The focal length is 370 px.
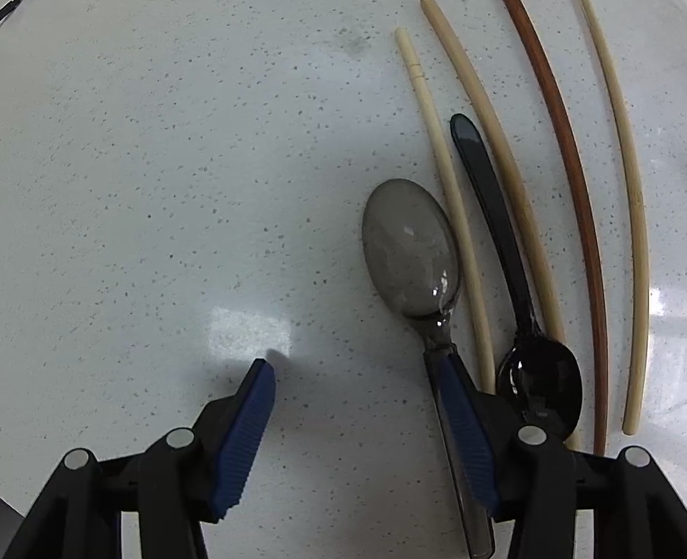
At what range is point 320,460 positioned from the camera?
0.132 m

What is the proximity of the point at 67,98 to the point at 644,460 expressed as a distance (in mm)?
264

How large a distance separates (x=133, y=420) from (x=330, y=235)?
116 millimetres

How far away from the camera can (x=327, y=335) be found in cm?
13.3

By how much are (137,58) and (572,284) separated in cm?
22.1

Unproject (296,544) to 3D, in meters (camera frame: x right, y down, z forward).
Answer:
(-0.022, 0.117, 0.132)

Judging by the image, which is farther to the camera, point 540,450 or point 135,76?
point 135,76

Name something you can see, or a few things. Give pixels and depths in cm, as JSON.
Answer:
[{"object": "tan chopstick", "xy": [486, 114], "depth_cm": 12.7}, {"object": "black spoon", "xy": [537, 386], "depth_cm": 11.5}, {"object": "short pale chopstick", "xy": [444, 174], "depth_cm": 13.1}, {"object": "white speckled bench", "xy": [124, 174], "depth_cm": 13.5}, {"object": "translucent grey spoon", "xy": [414, 259], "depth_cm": 12.2}, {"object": "dark brown chopstick", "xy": [564, 144], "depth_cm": 12.6}]

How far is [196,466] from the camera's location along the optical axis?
71mm

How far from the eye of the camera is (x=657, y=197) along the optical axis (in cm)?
12.5

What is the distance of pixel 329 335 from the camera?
133 mm

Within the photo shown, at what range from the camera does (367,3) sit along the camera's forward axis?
13.3cm

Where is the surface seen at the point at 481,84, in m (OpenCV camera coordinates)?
(0.056, -0.080, 0.129)

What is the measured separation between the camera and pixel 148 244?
0.134m

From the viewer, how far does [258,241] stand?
0.437ft

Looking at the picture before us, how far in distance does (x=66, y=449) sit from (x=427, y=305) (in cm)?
18.8

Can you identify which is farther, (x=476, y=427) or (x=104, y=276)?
(x=104, y=276)
